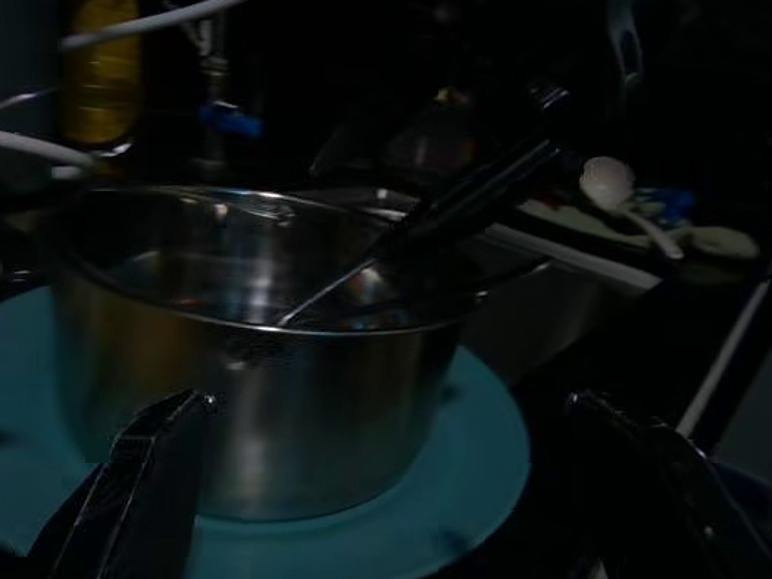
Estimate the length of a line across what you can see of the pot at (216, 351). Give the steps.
True size ≈ 12.3 cm
Opposite edges: (58, 333), (442, 378)
Apparent size = √((442 − 58)² + (378 − 333)²) = 387 px
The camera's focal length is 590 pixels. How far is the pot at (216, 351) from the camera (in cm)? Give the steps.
Distance = focal length × true size / apparent size = 590 × 12.3 / 387 = 18.8 cm
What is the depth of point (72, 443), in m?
0.19
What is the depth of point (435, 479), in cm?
21.1
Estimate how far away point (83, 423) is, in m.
0.19
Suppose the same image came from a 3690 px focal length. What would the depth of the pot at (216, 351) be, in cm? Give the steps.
Distance = focal length × true size / apparent size = 3690 × 12.3 / 387 = 117.3 cm
